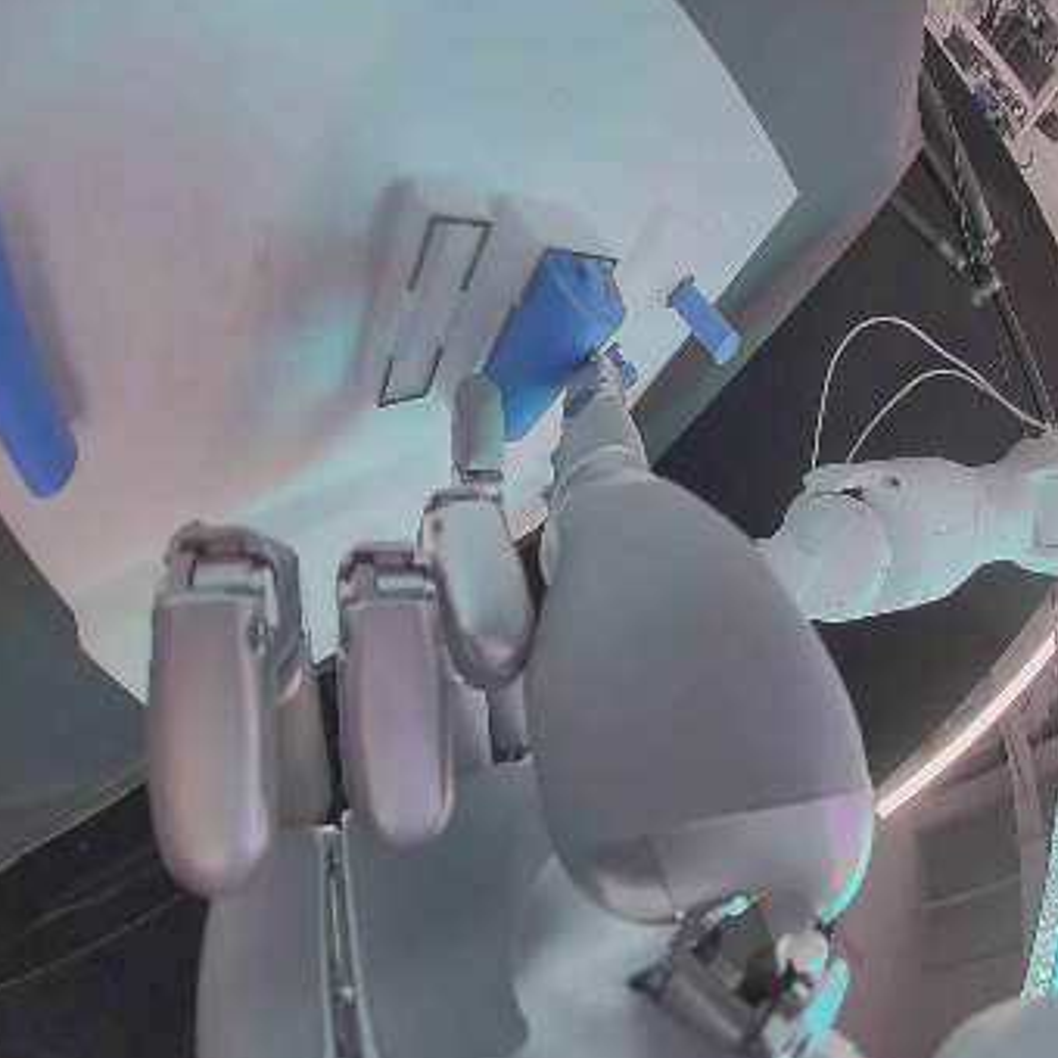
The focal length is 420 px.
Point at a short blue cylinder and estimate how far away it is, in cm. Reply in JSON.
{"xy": [698, 315], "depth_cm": 20.0}
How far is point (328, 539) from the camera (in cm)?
17.7
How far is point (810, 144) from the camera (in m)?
0.188
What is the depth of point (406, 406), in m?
0.147
